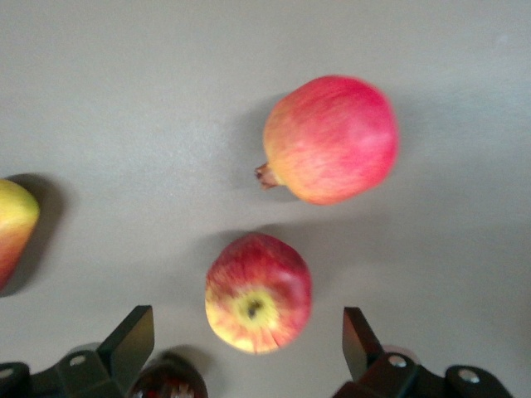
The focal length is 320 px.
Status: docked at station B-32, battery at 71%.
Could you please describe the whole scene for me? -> A pomegranate and a red and yellow apple rest on a plain, light grey surface. Part of another yellow and red fruit shows at the left edge, and a dark red, shiny object is partly visible at the bottom. Two black gripper fingers reach in from the bottom of the view.
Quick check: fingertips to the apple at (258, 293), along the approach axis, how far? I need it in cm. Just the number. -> 2.5
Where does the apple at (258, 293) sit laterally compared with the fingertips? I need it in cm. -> 0.5 to the right
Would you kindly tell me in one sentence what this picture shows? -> The picture shows a pomegranate, an apple and parts of two other items on a grey surface, with a black gripper at the bottom edge.
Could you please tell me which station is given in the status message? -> Station B-32.
